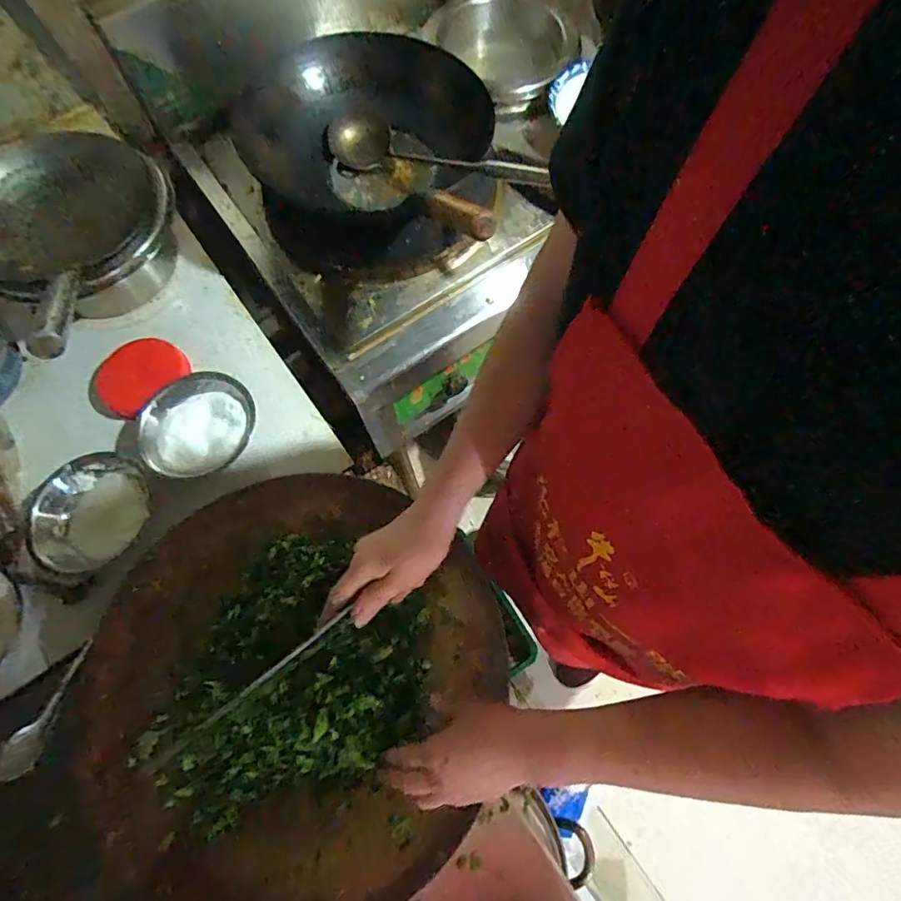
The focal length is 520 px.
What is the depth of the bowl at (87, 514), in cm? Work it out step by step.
Endpoints: (24, 512), (150, 512)
Actual span ~ 16.8 cm
Span in pixels = 150 - 24 = 126 px
Distance from the camera = focal length * actual span / span in pixels = 520 * 16.8 / 126 = 69.3 cm
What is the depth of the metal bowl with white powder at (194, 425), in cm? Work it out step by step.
Endpoints: (134, 423), (255, 423)
Actual span ~ 17.3 cm
Span in pixels = 255 - 134 = 121 px
Distance from the camera = focal length * actual span / span in pixels = 520 * 17.3 / 121 = 74.3 cm
